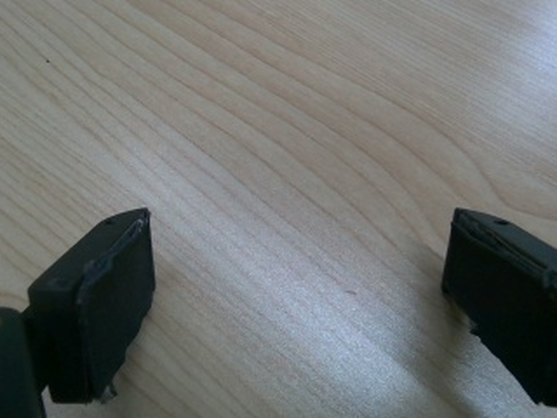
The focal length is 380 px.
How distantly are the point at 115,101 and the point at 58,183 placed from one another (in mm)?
37

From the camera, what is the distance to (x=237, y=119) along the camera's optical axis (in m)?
0.131

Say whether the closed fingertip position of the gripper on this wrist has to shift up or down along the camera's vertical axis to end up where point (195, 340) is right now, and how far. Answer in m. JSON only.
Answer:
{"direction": "down", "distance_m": 0.027}

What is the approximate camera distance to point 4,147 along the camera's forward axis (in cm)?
12.4

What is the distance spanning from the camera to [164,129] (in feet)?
0.421

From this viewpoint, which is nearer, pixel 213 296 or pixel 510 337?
pixel 510 337

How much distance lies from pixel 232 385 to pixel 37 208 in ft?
0.259

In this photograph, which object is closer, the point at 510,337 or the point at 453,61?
the point at 510,337

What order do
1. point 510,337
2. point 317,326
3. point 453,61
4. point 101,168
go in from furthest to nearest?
point 453,61 → point 101,168 → point 317,326 → point 510,337

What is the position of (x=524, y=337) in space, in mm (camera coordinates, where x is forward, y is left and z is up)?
(65, -41, -22)

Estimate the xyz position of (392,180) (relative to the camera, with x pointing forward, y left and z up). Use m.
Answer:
(0.120, -0.036, 0.009)

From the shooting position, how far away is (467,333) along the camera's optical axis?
0.098m

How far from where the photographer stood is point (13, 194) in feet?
0.377

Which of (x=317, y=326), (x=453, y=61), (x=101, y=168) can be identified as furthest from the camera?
(x=453, y=61)

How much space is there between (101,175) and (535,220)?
134 mm

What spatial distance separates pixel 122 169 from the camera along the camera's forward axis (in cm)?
12.0

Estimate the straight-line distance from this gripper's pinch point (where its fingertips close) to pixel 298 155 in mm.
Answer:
26

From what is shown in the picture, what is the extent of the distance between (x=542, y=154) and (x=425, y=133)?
38 mm

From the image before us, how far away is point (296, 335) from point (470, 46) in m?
0.132

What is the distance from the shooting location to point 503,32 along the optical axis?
0.156 metres

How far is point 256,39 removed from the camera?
0.497 feet

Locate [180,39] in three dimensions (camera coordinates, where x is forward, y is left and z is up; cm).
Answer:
(15.1, 4.0, 6.9)

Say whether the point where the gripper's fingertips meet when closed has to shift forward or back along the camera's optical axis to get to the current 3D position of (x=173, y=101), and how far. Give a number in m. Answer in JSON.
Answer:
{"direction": "forward", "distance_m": 0.022}

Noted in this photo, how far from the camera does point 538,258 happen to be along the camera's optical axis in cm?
6.5

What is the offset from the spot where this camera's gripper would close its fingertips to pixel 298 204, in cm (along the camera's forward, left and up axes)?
(0.2, -0.1, 0.8)

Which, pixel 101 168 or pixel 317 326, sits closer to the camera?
pixel 317 326

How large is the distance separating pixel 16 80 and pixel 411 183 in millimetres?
148
